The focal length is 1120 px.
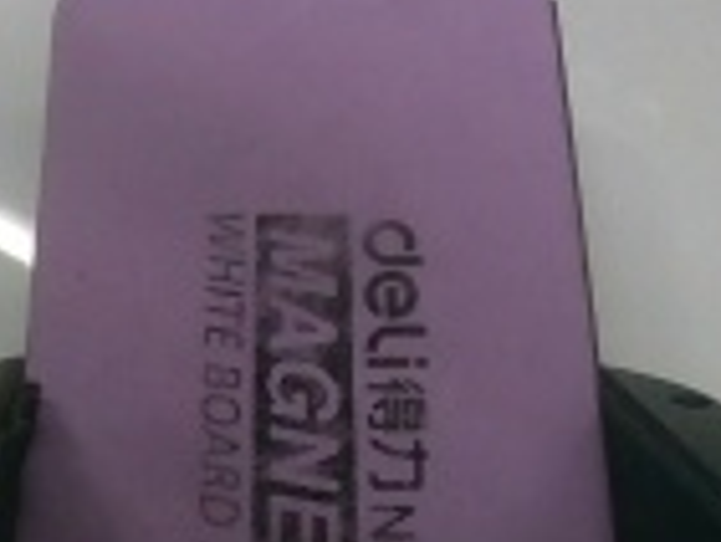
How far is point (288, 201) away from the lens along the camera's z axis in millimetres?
91

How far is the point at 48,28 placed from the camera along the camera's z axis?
0.475ft

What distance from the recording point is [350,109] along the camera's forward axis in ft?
0.312

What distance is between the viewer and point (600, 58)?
0.159m

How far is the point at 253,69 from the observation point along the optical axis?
0.096m

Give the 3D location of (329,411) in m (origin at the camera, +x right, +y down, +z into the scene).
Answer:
(-0.002, 0.011, 0.084)

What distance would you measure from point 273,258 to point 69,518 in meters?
0.026

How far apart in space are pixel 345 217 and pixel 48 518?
0.033 meters

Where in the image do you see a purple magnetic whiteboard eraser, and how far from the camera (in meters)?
(314, 472), 0.082 meters

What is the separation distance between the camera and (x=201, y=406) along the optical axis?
0.084 m

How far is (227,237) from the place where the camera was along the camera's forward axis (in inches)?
3.53

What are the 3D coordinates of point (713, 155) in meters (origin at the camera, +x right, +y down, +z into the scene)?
(0.045, -0.014, 0.155)

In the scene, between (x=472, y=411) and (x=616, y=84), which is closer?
(x=472, y=411)

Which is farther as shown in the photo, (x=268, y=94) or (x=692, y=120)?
(x=692, y=120)

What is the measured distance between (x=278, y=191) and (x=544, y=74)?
0.025 m

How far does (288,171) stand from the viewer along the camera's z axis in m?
0.092

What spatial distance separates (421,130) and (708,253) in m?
0.067
